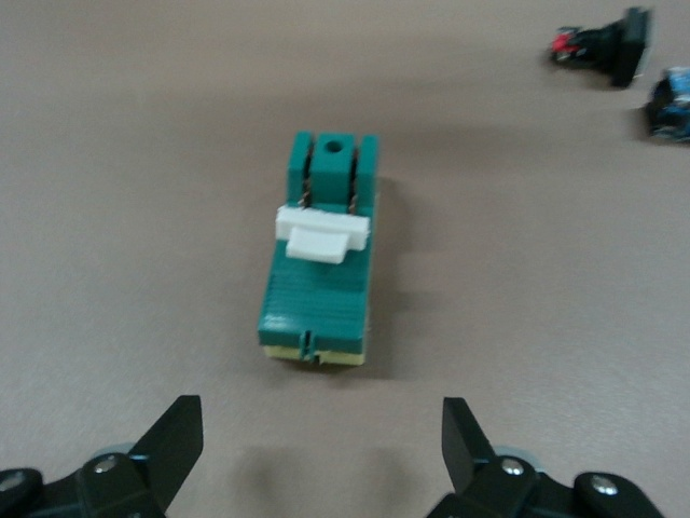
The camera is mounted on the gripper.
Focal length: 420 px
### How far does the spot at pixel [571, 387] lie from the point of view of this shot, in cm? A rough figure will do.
18 cm

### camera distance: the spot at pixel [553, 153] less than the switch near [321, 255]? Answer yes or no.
No

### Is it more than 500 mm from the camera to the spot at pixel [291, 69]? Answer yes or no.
No

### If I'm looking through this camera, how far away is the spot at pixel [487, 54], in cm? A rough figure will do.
33 cm

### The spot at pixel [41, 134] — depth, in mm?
282 mm

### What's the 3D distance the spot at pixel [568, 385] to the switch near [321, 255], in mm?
122 mm

